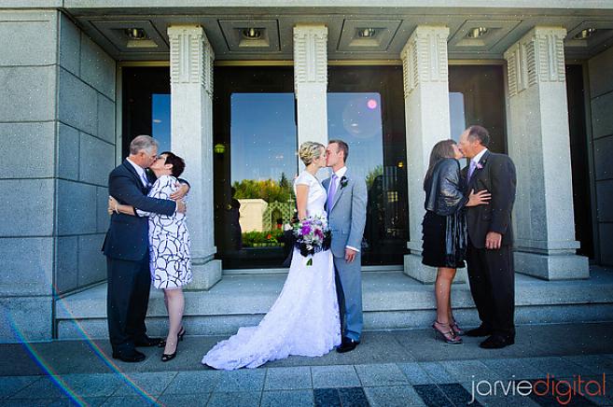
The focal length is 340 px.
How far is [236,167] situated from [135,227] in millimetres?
2991

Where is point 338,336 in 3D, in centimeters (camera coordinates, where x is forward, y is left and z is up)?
(376, -35, -145)

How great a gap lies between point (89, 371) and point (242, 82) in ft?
16.6

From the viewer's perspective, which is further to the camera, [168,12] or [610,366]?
[168,12]

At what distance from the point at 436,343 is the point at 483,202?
1675 millimetres

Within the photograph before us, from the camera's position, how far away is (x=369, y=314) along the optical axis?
4.41 meters

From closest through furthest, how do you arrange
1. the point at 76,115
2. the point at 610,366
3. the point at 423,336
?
the point at 610,366 → the point at 423,336 → the point at 76,115

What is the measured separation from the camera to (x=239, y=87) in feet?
21.2

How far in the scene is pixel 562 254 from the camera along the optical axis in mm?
5051

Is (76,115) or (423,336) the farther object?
(76,115)

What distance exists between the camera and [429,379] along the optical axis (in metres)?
3.06

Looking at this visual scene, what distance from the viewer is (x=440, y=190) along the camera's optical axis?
3.70 m

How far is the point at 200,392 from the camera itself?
9.55 feet

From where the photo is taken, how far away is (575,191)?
6.48m

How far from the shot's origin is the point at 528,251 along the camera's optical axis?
5527mm

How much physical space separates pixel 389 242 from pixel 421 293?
6.22ft

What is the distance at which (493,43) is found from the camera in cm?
570

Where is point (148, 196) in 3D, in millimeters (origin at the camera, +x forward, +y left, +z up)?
(3504, 1607, 71)

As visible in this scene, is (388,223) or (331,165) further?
(388,223)

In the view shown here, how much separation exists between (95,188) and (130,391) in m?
3.48

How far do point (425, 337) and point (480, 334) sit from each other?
64 centimetres

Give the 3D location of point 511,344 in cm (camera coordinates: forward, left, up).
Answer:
(382, -228, -157)

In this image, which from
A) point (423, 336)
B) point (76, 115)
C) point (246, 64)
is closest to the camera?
point (423, 336)
